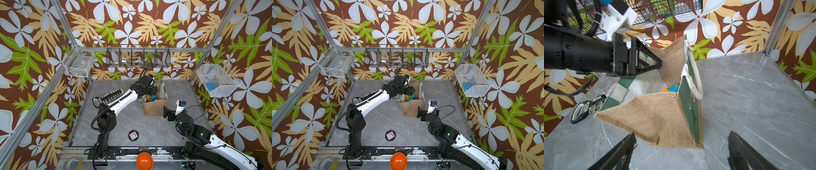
Q: What is the true 3D distance from point (x=625, y=89) to the pouch at pixel (x=650, y=114), in mm? Leave out the unit.
A: 91
Q: From this vantage point, how far off is the pouch at pixel (x=650, y=114), in mm? Leave out the unit.
A: 224
Q: how far point (x=728, y=130) from the grey table at pixel (x=750, y=103)
In mm, please. Leave out the unit.
A: 137
Q: More than 100 mm between the camera and point (x=599, y=63)? Yes or no?
A: yes
Q: How far into the scene is the grey table at pixel (x=750, y=103), counting from the camera, in mm? Leave out the unit.
A: 362
Q: Point (x=735, y=142) is how far from the camera, in mm? Leave out the unit.
A: 80
Q: I'm trying to tell which is farther from the camera, point (x=625, y=89) or point (x=673, y=65).
A: point (x=673, y=65)
